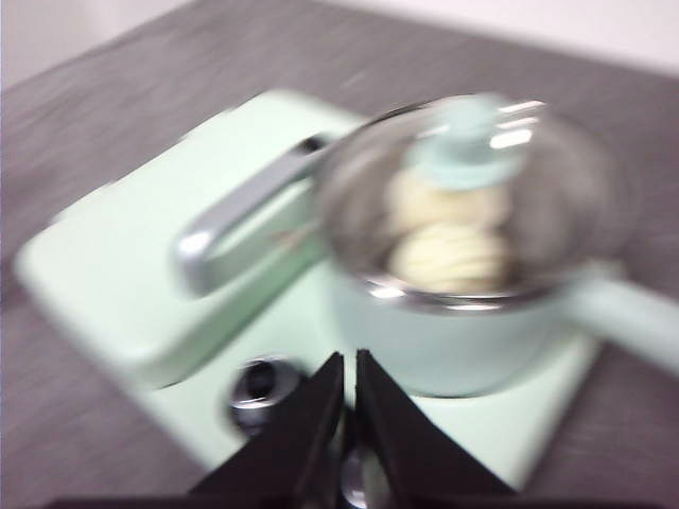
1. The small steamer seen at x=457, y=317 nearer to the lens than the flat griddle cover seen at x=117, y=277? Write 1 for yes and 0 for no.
1
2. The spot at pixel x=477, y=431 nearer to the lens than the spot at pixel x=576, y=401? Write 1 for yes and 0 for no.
1
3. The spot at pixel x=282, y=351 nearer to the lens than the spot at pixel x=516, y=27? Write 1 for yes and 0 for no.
1
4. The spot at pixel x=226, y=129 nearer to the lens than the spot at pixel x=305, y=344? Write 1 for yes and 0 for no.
0
